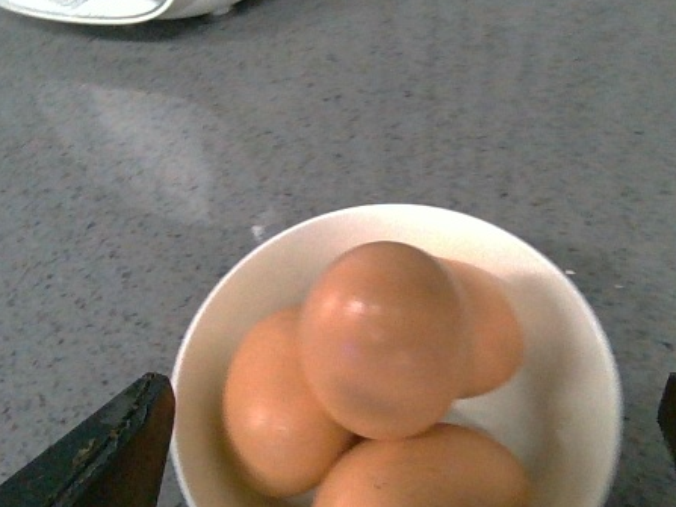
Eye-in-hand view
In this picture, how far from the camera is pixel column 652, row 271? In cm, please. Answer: Approximately 22.0 cm.
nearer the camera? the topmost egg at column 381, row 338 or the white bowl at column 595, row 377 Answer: The topmost egg is nearer.
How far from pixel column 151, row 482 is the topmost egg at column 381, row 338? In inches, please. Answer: Just about 2.2 in.
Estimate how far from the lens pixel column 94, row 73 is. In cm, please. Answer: 33.6 cm.
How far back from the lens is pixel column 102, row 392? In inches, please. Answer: The depth is 8.5 in.
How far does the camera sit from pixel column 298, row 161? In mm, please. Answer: About 276 mm from the camera.
